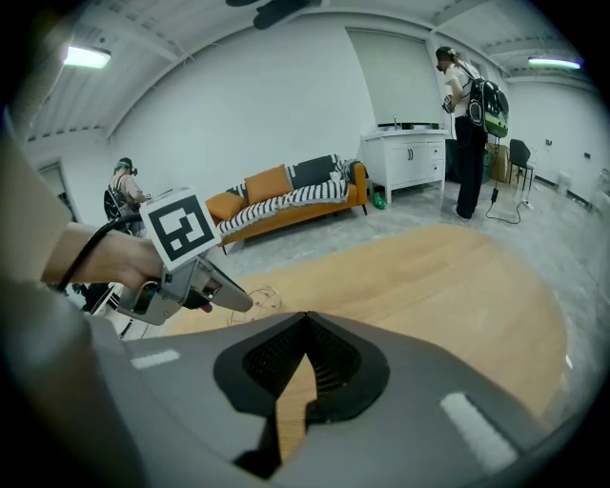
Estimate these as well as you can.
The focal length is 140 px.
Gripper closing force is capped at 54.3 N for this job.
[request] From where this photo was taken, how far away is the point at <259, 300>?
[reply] 0.32 metres.
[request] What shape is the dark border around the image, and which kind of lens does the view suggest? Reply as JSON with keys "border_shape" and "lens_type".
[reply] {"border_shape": "rounded", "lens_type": "fisheye"}
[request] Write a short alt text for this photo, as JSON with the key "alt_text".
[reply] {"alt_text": "Fisheye view past gripper jaws over a wooden table, with a sofa and two people in a white-walled room behind."}
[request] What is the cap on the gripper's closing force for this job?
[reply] 54.3 N
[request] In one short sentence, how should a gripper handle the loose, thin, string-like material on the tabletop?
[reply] Pinch it gently and lift slowly so it doesn't tangle or snag.
